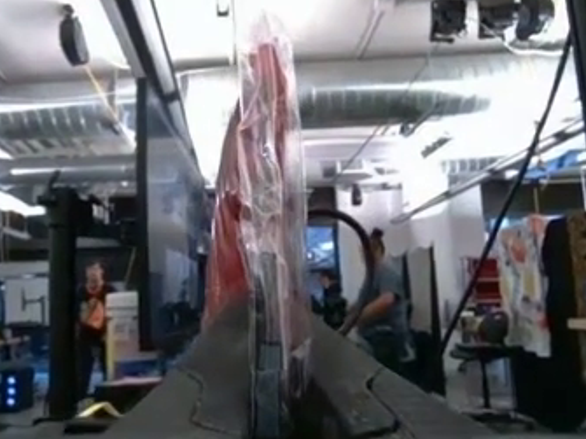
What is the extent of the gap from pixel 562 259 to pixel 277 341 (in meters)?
4.716

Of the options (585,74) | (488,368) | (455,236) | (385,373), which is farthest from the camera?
(455,236)

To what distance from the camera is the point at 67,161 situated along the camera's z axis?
4.886 metres

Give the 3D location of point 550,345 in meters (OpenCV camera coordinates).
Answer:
(1.767, 0.883, 4.217)

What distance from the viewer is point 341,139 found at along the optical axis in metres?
5.376

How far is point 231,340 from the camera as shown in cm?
8.3

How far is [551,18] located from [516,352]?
2445 mm

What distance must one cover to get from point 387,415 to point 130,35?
282.6cm

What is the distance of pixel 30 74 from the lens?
13.571 feet

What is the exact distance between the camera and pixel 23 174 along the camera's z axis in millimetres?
4954

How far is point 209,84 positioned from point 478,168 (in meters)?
2.874

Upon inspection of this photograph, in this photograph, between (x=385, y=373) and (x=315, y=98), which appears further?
(x=315, y=98)

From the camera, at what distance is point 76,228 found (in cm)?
97.0

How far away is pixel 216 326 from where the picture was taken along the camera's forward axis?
0.293 feet

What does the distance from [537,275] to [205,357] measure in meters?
4.761

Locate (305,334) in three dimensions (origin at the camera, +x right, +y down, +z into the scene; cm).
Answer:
(0.1, 1.7, 8.3)

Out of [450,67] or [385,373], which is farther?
[450,67]

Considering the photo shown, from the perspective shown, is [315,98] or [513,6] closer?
[513,6]

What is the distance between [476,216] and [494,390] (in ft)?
5.339

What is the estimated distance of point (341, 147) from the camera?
5.415m

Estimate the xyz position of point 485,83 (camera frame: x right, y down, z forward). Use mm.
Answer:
(1423, -1026, 4537)

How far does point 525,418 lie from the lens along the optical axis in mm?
4614

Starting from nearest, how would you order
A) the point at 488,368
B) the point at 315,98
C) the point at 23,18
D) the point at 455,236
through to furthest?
the point at 23,18 → the point at 315,98 → the point at 488,368 → the point at 455,236
